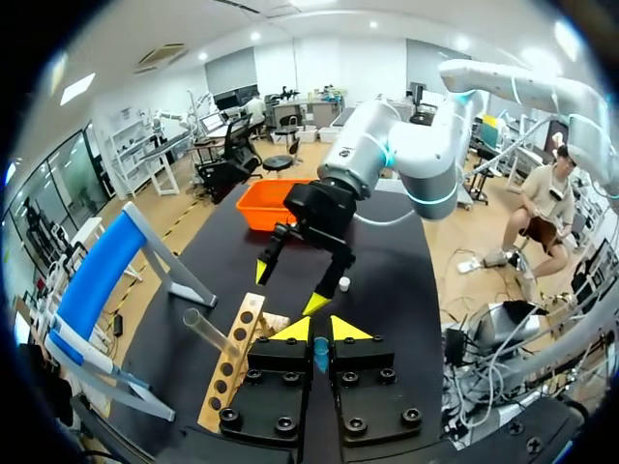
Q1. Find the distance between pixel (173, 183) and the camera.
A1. About 2374 mm from the camera.

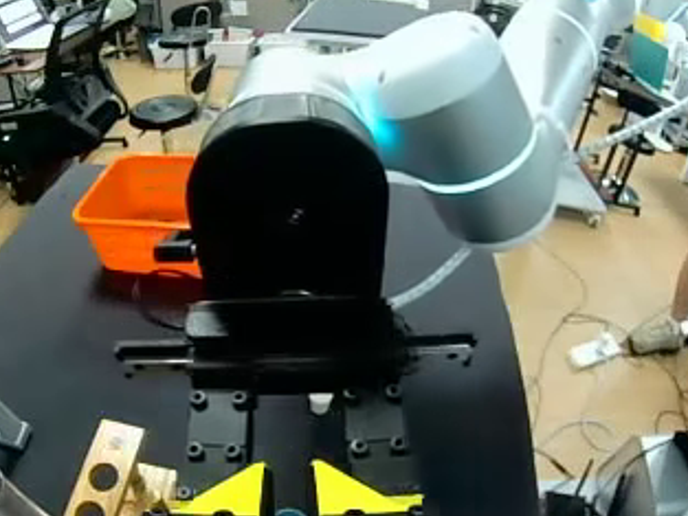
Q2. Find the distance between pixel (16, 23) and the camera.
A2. About 1569 mm from the camera.

